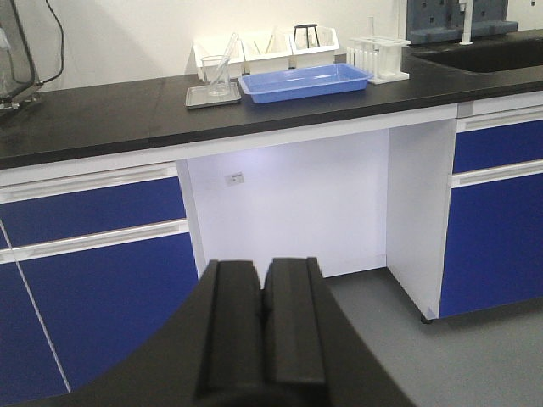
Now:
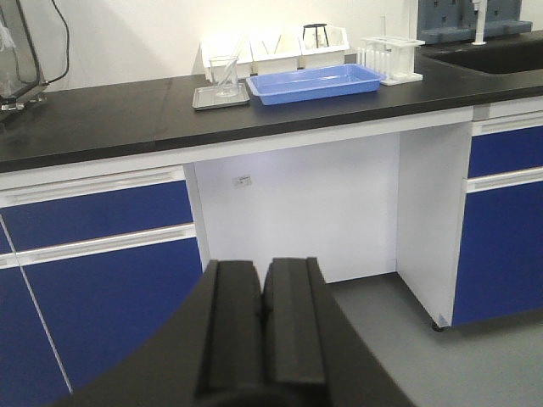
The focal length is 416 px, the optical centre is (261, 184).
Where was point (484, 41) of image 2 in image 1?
[470, 41]
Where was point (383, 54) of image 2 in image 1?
[372, 54]
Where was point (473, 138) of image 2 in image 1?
[457, 135]
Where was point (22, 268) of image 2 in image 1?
[18, 263]
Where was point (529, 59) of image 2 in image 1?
[514, 59]
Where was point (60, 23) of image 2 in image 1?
[55, 24]
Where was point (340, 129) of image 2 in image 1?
[329, 126]
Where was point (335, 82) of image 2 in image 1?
[325, 81]
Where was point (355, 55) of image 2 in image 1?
[344, 55]
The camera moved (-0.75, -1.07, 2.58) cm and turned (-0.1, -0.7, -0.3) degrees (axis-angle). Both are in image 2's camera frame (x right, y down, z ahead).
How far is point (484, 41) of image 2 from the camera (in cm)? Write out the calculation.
Same point in image 1: (470, 41)
Lens distortion: small
Without the rotation = (470, 41) rotated by (0.1, 0.7, 0.3) degrees = (477, 40)
Parallax in x = 477 - 484 = -7 px, too small to triangulate
Depth ≈ 147.5 cm
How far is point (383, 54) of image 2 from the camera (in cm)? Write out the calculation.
Same point in image 1: (372, 54)
Lens distortion: small
Without the rotation = (372, 54) rotated by (0.1, 0.7, 0.3) degrees = (378, 53)
Parallax in x = 378 - 383 = -5 px, too small to triangulate
Depth ≈ 109.8 cm
